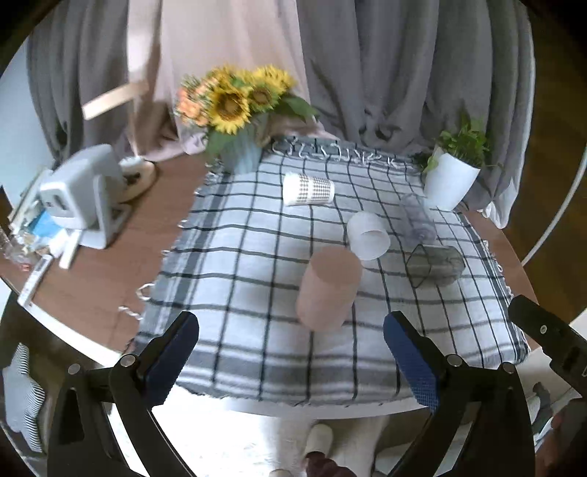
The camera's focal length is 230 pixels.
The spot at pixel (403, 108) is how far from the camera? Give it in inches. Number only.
17.7

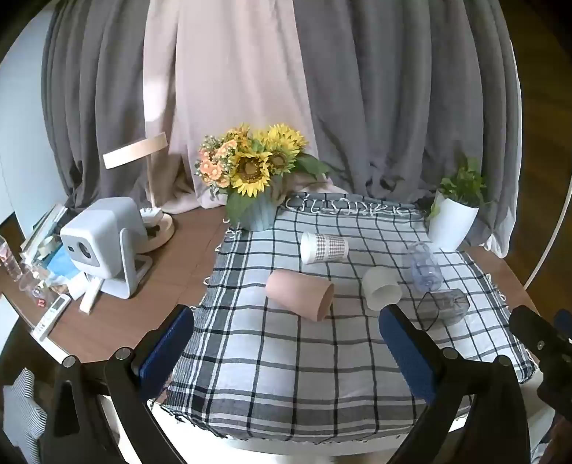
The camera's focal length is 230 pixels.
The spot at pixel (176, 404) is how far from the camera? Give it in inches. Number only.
8.9

